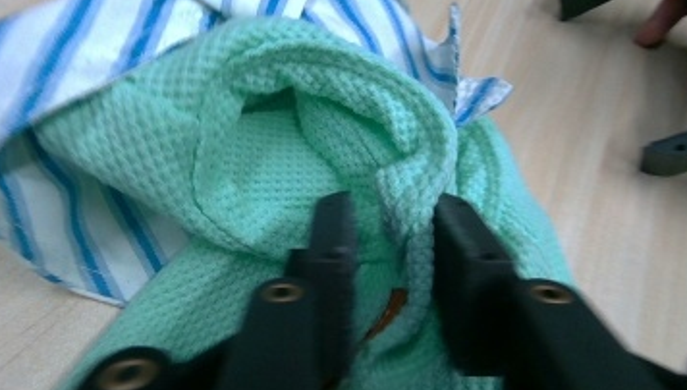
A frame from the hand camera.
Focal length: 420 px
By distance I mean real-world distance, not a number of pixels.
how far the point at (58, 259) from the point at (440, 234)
The distance separating the point at (58, 259) and the point at (440, 234) is roughly 8.4 centimetres.

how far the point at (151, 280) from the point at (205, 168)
The distance separating the point at (151, 280) and the point at (205, 168) is roughly 2.8 centimetres.

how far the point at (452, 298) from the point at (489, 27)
The distance separating the point at (452, 298) and the point at (489, 27) is roughly 17.0 centimetres.

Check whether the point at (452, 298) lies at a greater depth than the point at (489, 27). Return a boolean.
False

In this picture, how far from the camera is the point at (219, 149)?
The point at (219, 149) appears at a camera distance of 9.7 centimetres.

